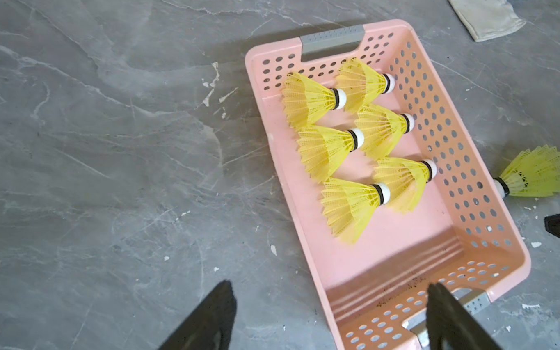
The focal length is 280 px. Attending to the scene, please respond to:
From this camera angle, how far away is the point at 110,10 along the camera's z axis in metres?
0.372

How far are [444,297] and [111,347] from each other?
0.309m

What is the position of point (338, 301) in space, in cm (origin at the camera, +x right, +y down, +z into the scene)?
(6.6, 12.7, 30.9)

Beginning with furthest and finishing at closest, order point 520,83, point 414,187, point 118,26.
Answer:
point 520,83
point 118,26
point 414,187

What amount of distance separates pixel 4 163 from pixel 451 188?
485 mm

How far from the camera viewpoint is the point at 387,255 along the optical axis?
322mm

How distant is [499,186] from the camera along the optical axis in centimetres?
32.5

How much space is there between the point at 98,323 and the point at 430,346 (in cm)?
30.2

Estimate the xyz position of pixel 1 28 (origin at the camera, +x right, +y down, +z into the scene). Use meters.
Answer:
(-0.314, -0.161, 0.357)

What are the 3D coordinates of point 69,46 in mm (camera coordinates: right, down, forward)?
(-244, -145, 356)

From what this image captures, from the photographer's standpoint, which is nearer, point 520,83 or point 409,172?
point 409,172

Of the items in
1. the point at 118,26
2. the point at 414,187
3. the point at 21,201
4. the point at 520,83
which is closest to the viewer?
the point at 414,187

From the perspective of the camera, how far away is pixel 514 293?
318 mm

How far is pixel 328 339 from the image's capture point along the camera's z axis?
30.1 centimetres

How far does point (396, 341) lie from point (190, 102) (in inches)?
12.57

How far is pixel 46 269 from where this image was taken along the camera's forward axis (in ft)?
1.001

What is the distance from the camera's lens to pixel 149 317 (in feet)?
0.982

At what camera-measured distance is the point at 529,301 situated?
31.6cm

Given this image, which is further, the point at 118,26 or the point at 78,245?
the point at 118,26

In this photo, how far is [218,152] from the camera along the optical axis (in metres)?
0.338

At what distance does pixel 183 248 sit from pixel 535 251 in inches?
17.31

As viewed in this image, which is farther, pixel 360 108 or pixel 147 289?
pixel 360 108

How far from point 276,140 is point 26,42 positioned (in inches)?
11.94
